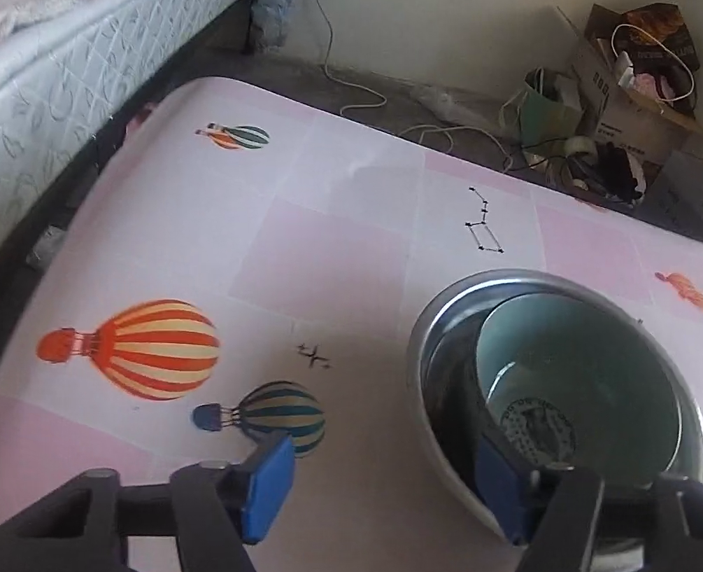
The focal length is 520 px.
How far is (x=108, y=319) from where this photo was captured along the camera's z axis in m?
0.258

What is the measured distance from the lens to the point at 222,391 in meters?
0.249

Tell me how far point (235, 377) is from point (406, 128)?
51.20 inches

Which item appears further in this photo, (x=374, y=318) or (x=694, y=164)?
(x=694, y=164)

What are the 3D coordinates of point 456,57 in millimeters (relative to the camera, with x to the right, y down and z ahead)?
(331, -752, 1568)

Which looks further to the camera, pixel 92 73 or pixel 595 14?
pixel 595 14

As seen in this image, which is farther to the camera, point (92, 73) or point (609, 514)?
point (92, 73)

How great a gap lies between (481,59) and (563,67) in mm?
275

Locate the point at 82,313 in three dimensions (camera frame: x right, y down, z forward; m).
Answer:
(-0.146, 0.013, 0.256)

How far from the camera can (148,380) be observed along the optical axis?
24.1 centimetres

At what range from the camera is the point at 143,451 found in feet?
0.710

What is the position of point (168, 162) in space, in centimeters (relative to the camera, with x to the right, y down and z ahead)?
(-13.4, -9.0, 35.7)

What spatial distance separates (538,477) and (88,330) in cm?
23.6

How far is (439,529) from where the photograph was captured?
0.721 feet

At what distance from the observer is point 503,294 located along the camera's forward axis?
0.262 meters

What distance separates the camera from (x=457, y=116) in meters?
1.530

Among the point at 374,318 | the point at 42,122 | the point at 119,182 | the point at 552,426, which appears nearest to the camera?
the point at 552,426

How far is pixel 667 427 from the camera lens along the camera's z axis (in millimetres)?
214

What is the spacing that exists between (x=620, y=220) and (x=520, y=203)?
4.52 inches

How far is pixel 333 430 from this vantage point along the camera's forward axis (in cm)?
24.7

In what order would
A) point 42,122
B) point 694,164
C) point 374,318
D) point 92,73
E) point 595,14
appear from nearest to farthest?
1. point 374,318
2. point 42,122
3. point 92,73
4. point 694,164
5. point 595,14

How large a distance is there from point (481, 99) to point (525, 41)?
0.250 meters

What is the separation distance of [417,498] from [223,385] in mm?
110
